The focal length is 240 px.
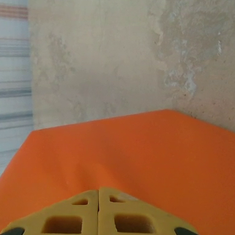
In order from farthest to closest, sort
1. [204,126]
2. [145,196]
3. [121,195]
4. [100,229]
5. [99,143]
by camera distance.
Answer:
[204,126], [99,143], [145,196], [121,195], [100,229]

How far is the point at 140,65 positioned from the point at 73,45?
0.187 m

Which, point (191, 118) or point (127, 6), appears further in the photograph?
point (127, 6)

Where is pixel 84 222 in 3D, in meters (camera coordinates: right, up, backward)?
(-0.009, -0.029, -0.068)

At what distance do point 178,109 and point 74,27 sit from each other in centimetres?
26.5

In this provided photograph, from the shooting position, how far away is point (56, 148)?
0.544 feet

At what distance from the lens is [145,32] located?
0.920 ft

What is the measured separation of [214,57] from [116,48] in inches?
5.78

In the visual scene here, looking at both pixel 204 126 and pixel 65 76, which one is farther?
pixel 65 76

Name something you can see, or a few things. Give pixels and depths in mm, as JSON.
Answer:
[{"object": "loose paper", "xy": [162, 151], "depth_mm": 171}]

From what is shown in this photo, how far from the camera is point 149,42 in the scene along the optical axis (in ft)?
0.913

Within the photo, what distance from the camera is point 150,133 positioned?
0.198 meters

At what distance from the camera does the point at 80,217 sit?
71mm

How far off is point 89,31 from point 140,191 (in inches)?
12.31

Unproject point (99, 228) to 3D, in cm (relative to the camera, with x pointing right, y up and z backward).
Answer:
(-0.5, -2.9, -6.4)

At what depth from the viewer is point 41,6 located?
533mm

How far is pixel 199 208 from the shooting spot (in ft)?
0.395

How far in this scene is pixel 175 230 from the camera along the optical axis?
0.064 meters
